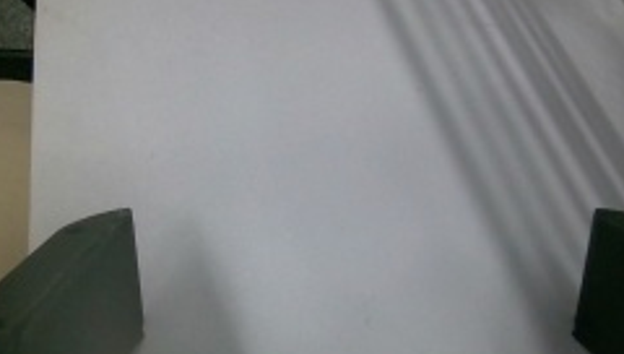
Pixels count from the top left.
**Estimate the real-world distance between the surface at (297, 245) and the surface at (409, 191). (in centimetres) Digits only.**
2.6

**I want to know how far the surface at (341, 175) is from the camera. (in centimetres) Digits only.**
11.7

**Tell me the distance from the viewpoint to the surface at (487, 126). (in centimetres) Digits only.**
12.4

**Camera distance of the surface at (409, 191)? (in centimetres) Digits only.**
11.5

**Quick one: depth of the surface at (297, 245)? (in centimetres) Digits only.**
10.9

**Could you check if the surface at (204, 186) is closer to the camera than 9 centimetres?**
no

